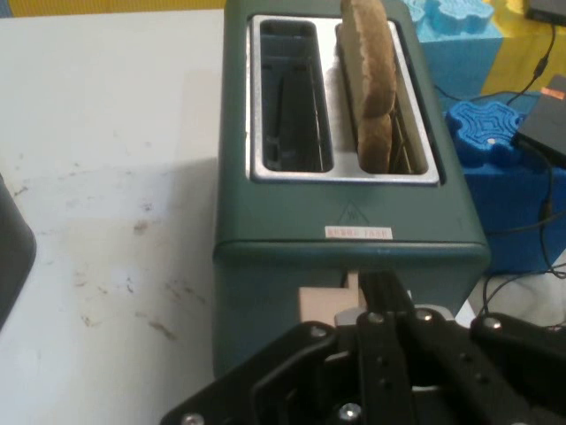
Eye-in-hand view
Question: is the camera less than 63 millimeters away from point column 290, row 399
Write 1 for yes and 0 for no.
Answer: 0

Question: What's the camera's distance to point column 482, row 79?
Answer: It's roughly 1169 millimeters from the lens.

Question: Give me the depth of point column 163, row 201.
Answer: Approximately 450 millimeters.

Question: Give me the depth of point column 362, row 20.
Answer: I'd estimate 261 millimeters.

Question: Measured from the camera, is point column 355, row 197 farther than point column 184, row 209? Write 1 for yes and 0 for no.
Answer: 0

